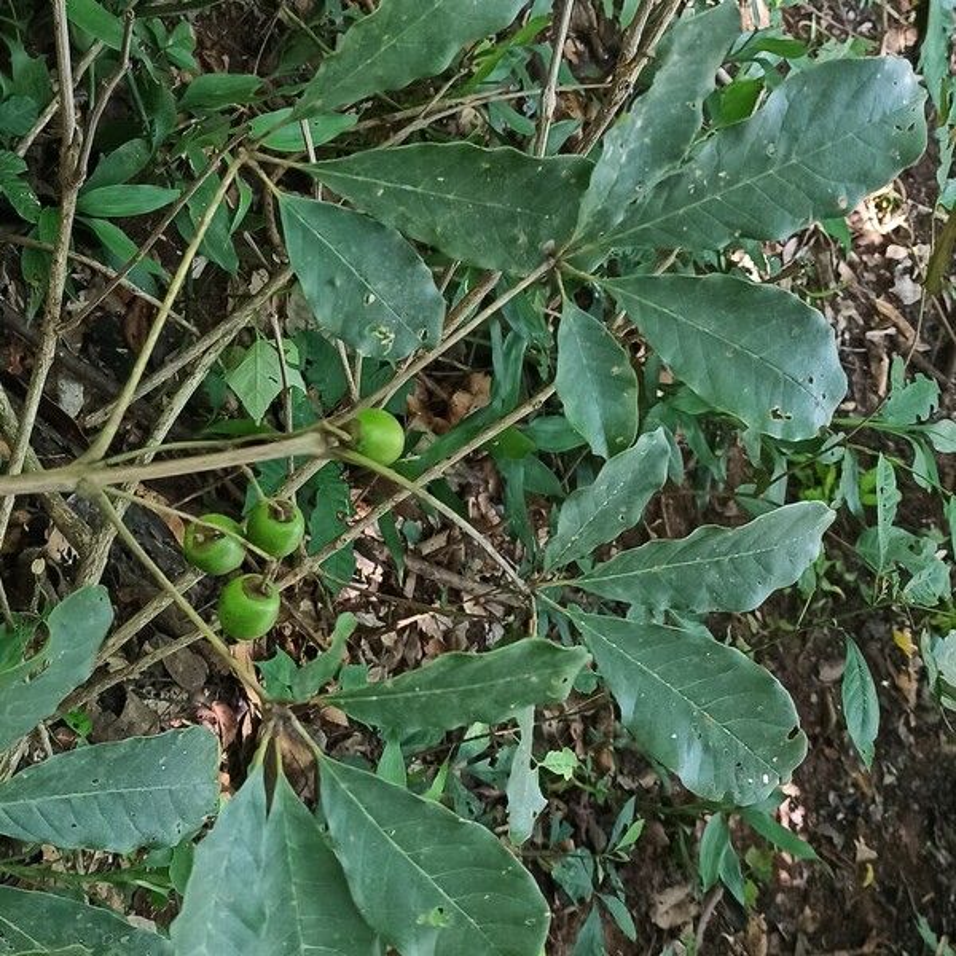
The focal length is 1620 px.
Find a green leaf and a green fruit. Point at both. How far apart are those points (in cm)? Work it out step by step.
Green leaf: pixel (787, 160), depth ≈ 53.3 cm
Green fruit: pixel (249, 607), depth ≈ 56.9 cm
Gap in the image plane ≈ 23.6 cm
Depth gap = 56.9 − 53.3 = 3.6 cm
Straight-line distance = √(gap in the image plane² + depth gap²) = √(23.6² + 3.6²) = 23.9 cm
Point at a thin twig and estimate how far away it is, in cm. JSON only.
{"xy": [303, 568], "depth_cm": 75.6}
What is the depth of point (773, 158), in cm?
53.4
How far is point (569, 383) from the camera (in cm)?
58.6
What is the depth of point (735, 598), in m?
0.61
